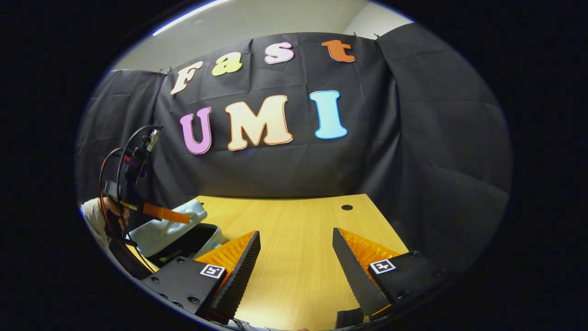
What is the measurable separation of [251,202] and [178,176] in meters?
0.62

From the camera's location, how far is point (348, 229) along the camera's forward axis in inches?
19.14

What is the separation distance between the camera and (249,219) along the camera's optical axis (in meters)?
0.61

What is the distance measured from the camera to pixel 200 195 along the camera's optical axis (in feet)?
2.87

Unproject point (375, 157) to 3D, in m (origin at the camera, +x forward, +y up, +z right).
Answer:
(0.739, 0.076, 0.467)

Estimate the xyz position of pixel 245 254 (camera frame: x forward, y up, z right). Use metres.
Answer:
(0.095, -0.078, -0.038)

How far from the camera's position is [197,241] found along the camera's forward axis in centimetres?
39.2

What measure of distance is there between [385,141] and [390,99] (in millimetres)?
315

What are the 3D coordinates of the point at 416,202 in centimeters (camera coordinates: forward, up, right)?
(61.0, -21.7, 71.8)

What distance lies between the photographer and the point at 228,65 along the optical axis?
0.65 metres

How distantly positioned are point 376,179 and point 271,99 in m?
0.79

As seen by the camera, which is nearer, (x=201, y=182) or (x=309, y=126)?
(x=309, y=126)

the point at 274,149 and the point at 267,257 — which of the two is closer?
the point at 267,257

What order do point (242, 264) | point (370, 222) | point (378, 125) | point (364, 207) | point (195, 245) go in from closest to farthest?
point (242, 264)
point (195, 245)
point (370, 222)
point (364, 207)
point (378, 125)

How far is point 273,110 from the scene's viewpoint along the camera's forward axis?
0.71 meters

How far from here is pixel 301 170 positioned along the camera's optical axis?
77.0 cm

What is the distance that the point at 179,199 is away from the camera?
0.85 meters

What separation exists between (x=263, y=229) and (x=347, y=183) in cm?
52.5

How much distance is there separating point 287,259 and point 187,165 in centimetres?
86.8

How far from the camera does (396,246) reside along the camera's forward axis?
0.32m

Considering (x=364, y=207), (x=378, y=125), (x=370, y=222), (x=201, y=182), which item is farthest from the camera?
(x=201, y=182)

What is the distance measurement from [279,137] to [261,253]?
0.60 m

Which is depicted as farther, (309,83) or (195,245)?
(309,83)
